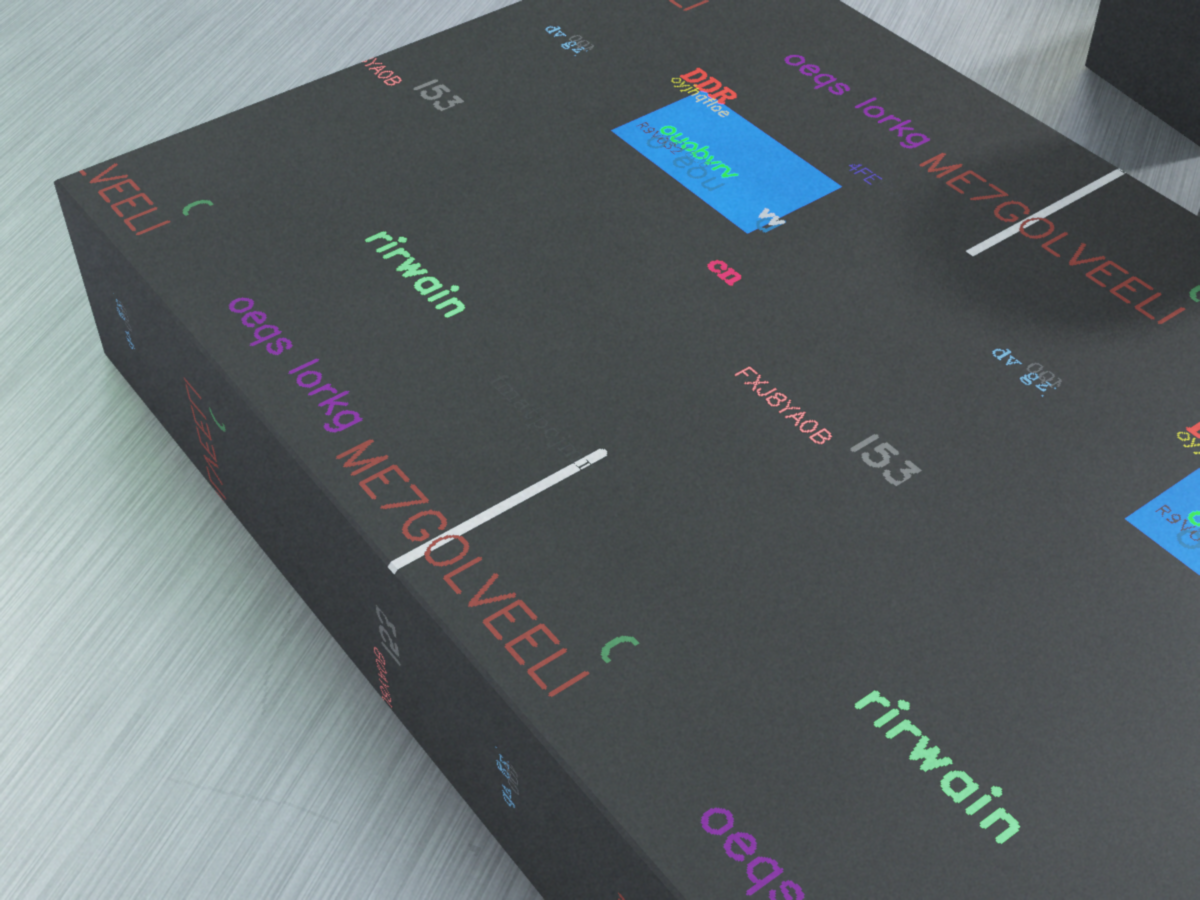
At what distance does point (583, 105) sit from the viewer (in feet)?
1.271

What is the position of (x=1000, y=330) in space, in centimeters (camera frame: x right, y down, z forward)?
(8.2, -2.4, 33.0)

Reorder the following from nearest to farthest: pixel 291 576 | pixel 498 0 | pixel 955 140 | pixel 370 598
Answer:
pixel 370 598 → pixel 291 576 → pixel 955 140 → pixel 498 0

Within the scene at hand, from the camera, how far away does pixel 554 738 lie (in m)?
0.261

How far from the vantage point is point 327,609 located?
33.6 centimetres

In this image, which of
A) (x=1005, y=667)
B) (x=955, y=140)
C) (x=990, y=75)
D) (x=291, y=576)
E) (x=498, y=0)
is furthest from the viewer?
(x=498, y=0)

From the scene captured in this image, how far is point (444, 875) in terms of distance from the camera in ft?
0.999

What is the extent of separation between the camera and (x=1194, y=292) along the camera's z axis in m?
0.338

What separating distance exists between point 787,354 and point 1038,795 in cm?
10.7

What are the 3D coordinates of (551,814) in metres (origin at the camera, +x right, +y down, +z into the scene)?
(-0.008, 0.062, 0.274)

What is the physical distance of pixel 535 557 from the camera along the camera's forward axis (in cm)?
28.8

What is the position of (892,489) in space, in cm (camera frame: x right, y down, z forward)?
(5.4, 0.7, 29.9)

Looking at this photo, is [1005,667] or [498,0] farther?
[498,0]

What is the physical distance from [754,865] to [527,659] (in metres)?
0.053

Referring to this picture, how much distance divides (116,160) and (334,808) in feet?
0.523

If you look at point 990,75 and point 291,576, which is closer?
point 291,576

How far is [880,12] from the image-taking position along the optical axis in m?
0.520

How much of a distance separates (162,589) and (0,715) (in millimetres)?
43

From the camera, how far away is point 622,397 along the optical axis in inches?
12.47

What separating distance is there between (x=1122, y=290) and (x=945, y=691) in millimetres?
115

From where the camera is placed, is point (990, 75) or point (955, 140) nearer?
point (955, 140)

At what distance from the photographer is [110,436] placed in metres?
0.386

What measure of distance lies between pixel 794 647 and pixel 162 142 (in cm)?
20.0
